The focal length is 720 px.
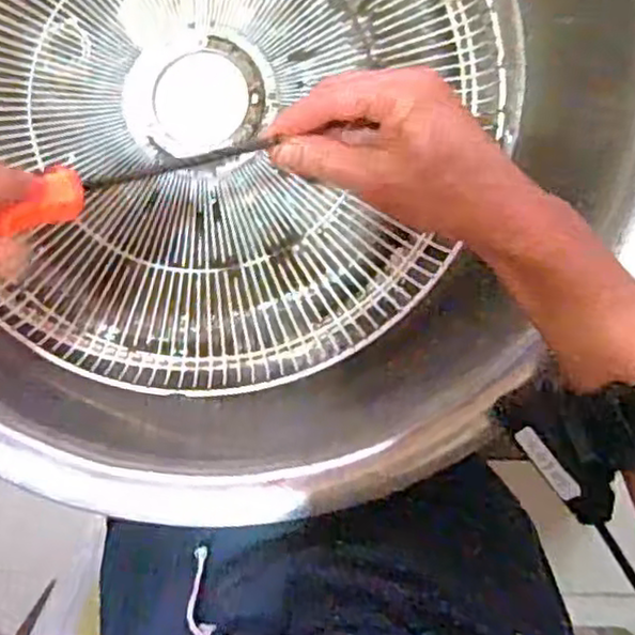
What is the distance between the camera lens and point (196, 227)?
571 millimetres

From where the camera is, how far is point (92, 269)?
0.558 m

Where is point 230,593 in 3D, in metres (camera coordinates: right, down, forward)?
(-0.056, 0.163, 0.475)

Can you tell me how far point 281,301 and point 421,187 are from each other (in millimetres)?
219

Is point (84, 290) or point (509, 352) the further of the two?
point (84, 290)

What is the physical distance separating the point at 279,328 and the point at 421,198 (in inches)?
8.48

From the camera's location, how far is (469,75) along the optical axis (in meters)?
0.545

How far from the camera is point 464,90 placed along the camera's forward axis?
1.793 feet

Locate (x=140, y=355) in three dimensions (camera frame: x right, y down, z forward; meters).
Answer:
(-0.135, 0.027, 0.550)

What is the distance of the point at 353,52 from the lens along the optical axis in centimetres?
55.9

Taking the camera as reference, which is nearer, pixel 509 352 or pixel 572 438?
pixel 572 438

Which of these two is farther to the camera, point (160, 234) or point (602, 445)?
point (160, 234)

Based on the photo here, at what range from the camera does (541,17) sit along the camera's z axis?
1.829 ft

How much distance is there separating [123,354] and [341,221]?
0.197m

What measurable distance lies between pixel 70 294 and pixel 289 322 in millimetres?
172

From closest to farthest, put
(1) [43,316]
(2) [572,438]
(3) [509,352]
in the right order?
(2) [572,438], (3) [509,352], (1) [43,316]

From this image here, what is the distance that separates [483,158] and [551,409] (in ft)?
0.441

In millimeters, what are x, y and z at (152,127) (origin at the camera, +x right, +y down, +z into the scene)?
(-134, -153, 557)

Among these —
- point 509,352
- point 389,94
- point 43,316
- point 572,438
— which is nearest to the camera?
point 389,94

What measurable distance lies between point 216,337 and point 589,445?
27.2cm

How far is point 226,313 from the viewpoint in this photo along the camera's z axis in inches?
22.36

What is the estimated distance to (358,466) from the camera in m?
0.496

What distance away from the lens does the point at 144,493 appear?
1.644ft
